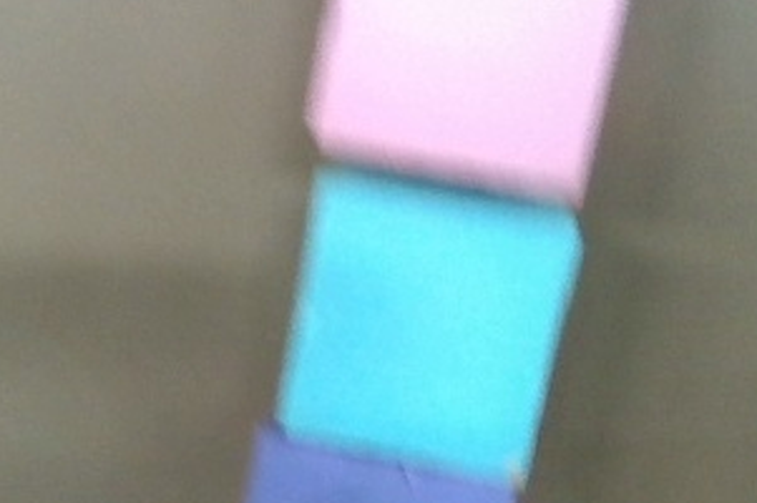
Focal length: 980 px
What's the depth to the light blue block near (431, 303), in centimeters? About 21.9 cm.
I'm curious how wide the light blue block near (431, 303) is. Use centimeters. 5.9 cm or so.
